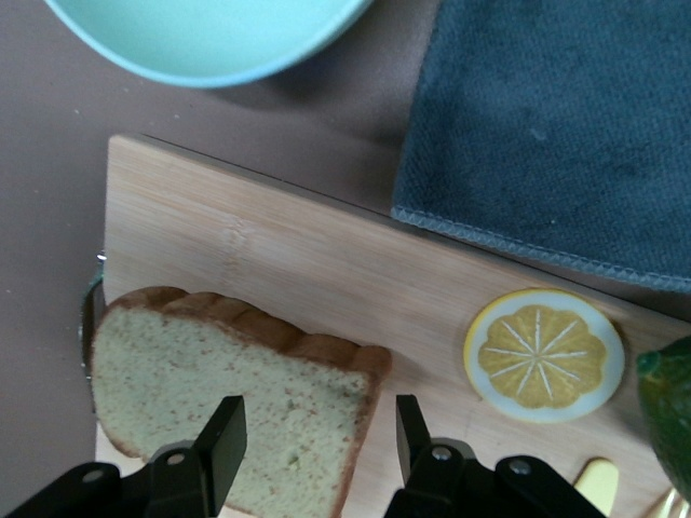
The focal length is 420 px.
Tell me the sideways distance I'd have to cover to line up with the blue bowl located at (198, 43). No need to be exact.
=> Left by 40 millimetres
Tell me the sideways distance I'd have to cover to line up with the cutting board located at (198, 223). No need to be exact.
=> Left by 57 millimetres
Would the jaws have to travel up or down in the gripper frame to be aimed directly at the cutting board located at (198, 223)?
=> Up
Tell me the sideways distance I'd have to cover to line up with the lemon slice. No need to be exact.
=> Right by 87 millimetres
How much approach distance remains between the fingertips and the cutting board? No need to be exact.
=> About 34 millimetres
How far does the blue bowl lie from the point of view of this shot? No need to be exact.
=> About 140 millimetres
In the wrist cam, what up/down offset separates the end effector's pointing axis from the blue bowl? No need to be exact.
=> Up by 135 millimetres
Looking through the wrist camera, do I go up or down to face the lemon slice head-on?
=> Up
